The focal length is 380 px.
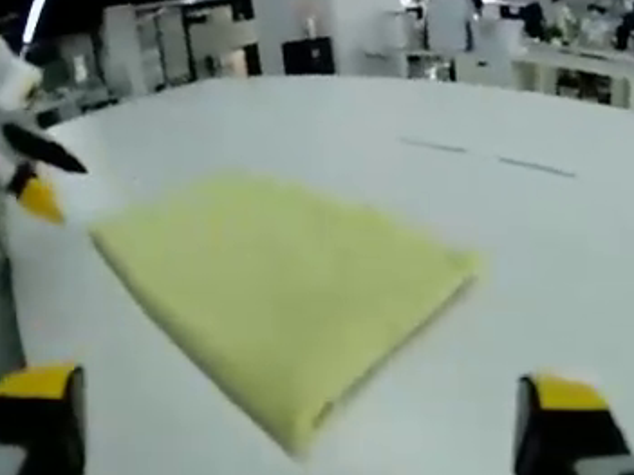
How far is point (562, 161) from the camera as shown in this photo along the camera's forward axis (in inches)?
17.91

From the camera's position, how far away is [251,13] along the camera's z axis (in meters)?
3.088

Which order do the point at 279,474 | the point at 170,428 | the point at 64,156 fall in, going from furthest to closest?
the point at 64,156 → the point at 170,428 → the point at 279,474

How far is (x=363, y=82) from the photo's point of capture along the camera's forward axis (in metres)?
1.183

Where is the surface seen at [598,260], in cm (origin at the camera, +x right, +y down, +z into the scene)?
(24.5, 2.7, 26.5)

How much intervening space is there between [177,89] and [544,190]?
166.2cm

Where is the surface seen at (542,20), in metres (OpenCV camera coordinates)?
(3.413, -3.064, 4.206)

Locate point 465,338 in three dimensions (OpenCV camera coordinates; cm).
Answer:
(9.5, 6.6, 22.6)

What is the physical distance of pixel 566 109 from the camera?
2.386 feet

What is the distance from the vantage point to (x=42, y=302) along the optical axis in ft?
0.934

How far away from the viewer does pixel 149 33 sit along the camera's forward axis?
516.3 centimetres

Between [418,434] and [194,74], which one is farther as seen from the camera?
[194,74]

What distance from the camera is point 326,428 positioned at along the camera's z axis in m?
0.182

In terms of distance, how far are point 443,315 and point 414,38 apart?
2.749 metres

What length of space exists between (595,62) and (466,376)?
9.208 ft

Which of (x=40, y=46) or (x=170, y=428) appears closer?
(x=170, y=428)

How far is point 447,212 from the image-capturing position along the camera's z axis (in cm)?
36.8

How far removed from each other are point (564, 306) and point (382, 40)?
282.9 cm

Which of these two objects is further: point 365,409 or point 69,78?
point 69,78

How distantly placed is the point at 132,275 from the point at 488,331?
293 millimetres

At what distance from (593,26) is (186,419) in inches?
244.58

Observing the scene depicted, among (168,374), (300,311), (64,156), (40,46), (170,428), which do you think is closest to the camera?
(170,428)

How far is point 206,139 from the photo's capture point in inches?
28.03
